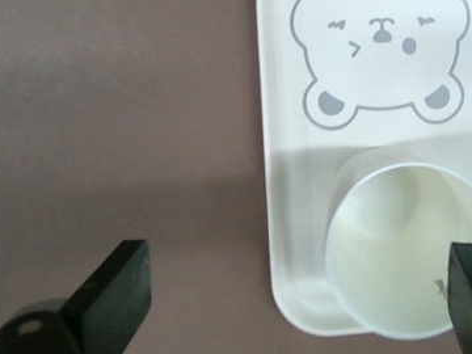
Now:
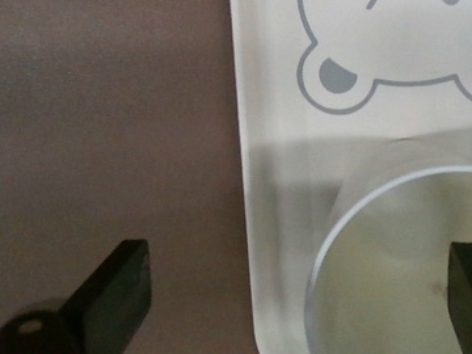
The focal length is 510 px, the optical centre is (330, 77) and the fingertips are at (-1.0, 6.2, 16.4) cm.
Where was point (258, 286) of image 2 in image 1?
[275, 254]
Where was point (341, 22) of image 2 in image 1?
[334, 66]
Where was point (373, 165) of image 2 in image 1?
[355, 166]
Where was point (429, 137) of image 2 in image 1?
[394, 145]
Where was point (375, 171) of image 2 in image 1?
[357, 169]
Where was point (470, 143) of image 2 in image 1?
[421, 150]
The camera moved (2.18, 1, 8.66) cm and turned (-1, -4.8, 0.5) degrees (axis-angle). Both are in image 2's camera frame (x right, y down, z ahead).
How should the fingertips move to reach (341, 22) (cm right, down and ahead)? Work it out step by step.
Same point in image 1: (334, 66)
Lens distortion: small
With the camera's turn undone = (334, 66) rotated by (1, 4.8, -0.5) degrees = (377, 57)
Parallax in x = 377 - 341 = 36 px
Pixels from centre = 377 - 330 = 47 px
Depth = (focal length * move right - pixels from centre * move ahead) / parallax = (510 * 2.18 - 47 * 8.66) / 36 = (1111.8 - 407.02) / 36 = 704.78 / 36 = 19.6 cm
Right of the camera = (x - centre x) * depth / focal length = (341 - 330) * 19.6 / 510 = 0.4 cm
Down from the camera = (y - centre y) * depth / focal length = (22 - 77) * 19.6 / 510 = -2.1 cm
From the fingertips = (right, down, depth) - fingertips = (0.4, -2.1, 19.6) - (-1.0, 6.2, 16.4) = (1.4, -8.3, 3.2) cm
If I closed now, would that point be between the fingertips? no
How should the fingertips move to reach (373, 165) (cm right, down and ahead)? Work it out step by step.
Same point in image 1: (355, 166)
Lens distortion: small
With the camera's turn undone = (355, 166) rotated by (1, 4.8, -0.5) degrees = (399, 157)
Parallax in x = 399 - 373 = 26 px
Pixels from centre = 399 - 330 = 69 px
Depth = (focal length * move right - pixels from centre * move ahead) / parallax = (510 * 2.18 - 69 * 8.66) / 26 = (1111.8 - 597.54) / 26 = 514.26 / 26 = 19.8 cm
Right of the camera = (x - centre x) * depth / focal length = (373 - 330) * 19.8 / 510 = 1.7 cm
Down from the camera = (y - centre y) * depth / focal length = (165 - 77) * 19.8 / 510 = 3.4 cm
From the fingertips = (right, down, depth) - fingertips = (1.7, 3.4, 19.8) - (-1.0, 6.2, 16.4) = (2.7, -2.8, 3.4) cm
If I closed now, would that point be between the fingertips? no
